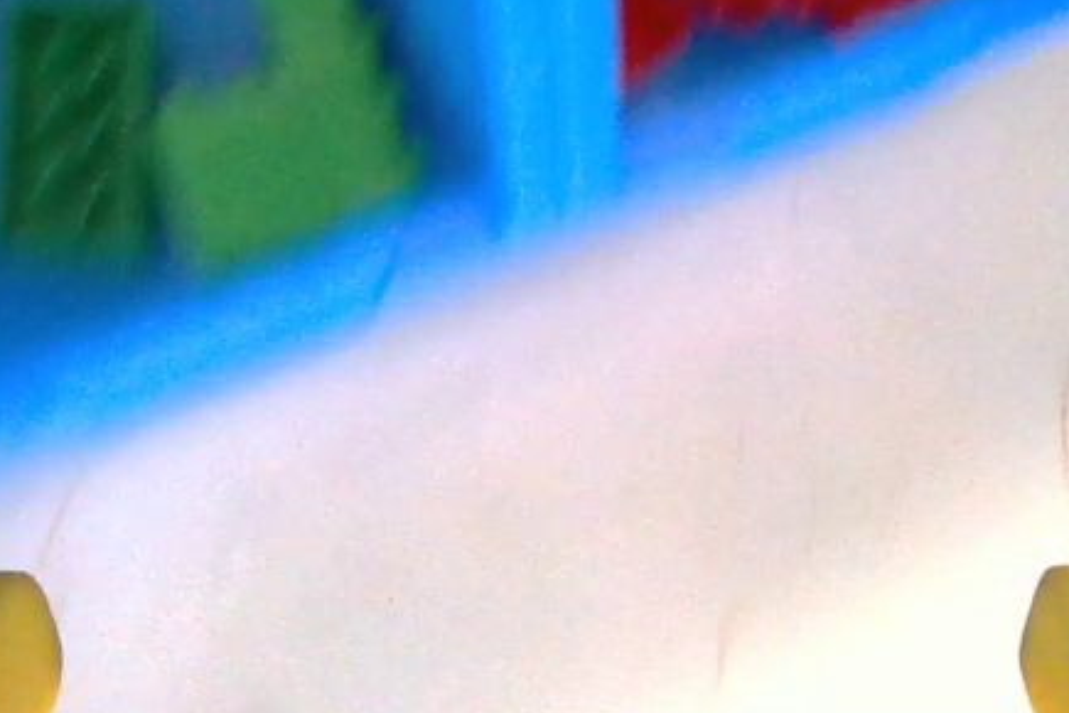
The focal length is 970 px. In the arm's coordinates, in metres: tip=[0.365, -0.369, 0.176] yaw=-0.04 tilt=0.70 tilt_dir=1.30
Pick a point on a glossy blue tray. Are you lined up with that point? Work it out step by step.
Glossy blue tray: at (534, 43)
Going straight down, the gripper lands at: (424, 543)
Error right in the picture ~ 0.011 m
Error up in the picture ~ 0.089 m
Picture right, in the arm's axes = (cos(yaw), sin(yaw)) = (cos(-0.04), sin(-0.04)) = (0.999, -0.040)
Picture up, in the arm's axes = (-sin(yaw), cos(yaw)) = (0.040, 0.999)
Move = error right * picture right + error up * picture up = 0.011 * (0.999, -0.040) + 0.089 * (0.040, 0.999) = (0.015, 0.088) m
Goal = tip + move = (0.365, -0.369) + (0.015, 0.088) = (0.380, -0.281) m
Length of the move = sqrt(0.015**2 + 0.088**2) = 0.089 m
Lined up (within 0.02 m)? 0.089 >= 0.02, so no
